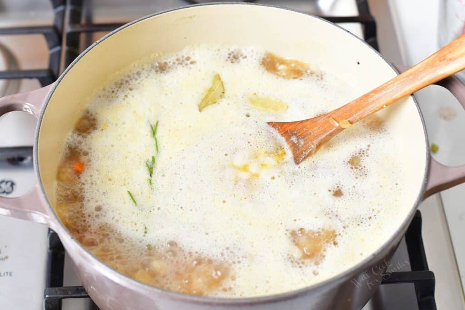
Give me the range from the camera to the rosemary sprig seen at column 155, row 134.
Its depth is about 55.7 cm.

